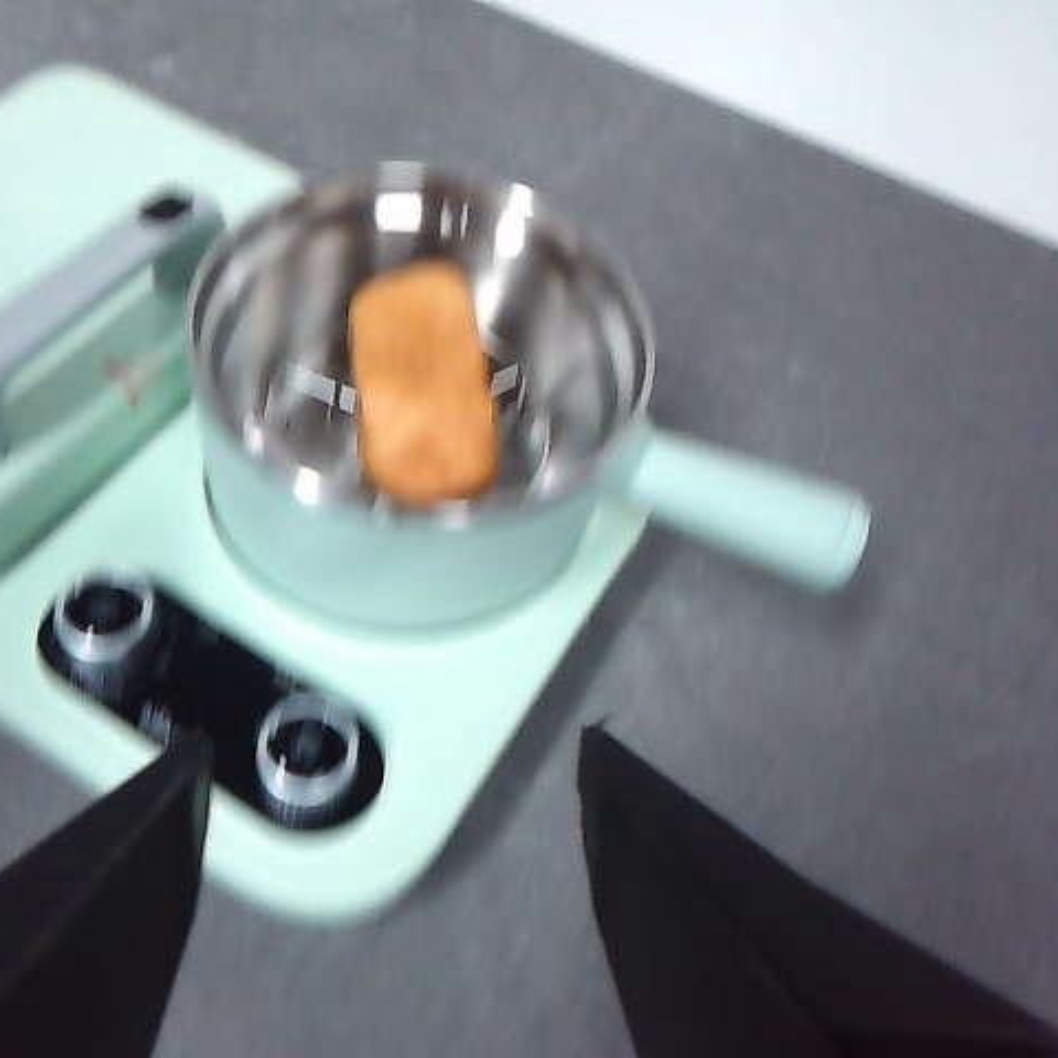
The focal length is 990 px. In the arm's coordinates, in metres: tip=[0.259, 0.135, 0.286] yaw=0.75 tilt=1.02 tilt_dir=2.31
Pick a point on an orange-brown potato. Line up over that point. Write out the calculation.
Orange-brown potato: pixel (424, 380)
Spot straight below the gripper: below the image
Error right in the image: about 0.013 m
Error up in the image: about 0.184 m
Image right, in the arm's axes = (cos(yaw), sin(yaw)) = (cos(0.75), sin(0.75)) = (0.732, 0.682)
Image up, in the arm's axes = (-sin(yaw), cos(yaw)) = (-0.682, 0.732)
Move = error right * image right + error up * image up = 0.013 * (0.732, 0.682) + 0.184 * (-0.682, 0.732) = (-0.116, 0.144) m
New position = tip + move = (0.259, 0.135) + (-0.116, 0.144) = (0.143, 0.279) m
Length of the move = sqrt((-0.116)^2 + 0.144^2) = 0.185 m
Lined up before the move (within 0.02 m)? 0.185 >= 0.02, so no
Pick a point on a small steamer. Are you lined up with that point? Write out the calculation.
Small steamer: pixel (411, 516)
Spot straight below the gripper: below the image
Error right in the image: about 0.008 m
Error up in the image: about 0.128 m
Image right, in the arm's axes = (cos(yaw), sin(yaw)) = (cos(0.75), sin(0.75)) = (0.732, 0.682)
Image up, in the arm's axes = (-sin(yaw), cos(yaw)) = (-0.682, 0.732)
Move = error right * image right + error up * image up = 0.008 * (0.732, 0.682) + 0.128 * (-0.682, 0.732) = (-0.081, 0.099) m
New position = tip + move = (0.259, 0.135) + (-0.081, 0.099) = (0.178, 0.234) m
Length of the move = sqrt((-0.081)^2 + 0.099^2) = 0.128 m
Lined up (within 0.02 m)? 0.128 >= 0.02, so no
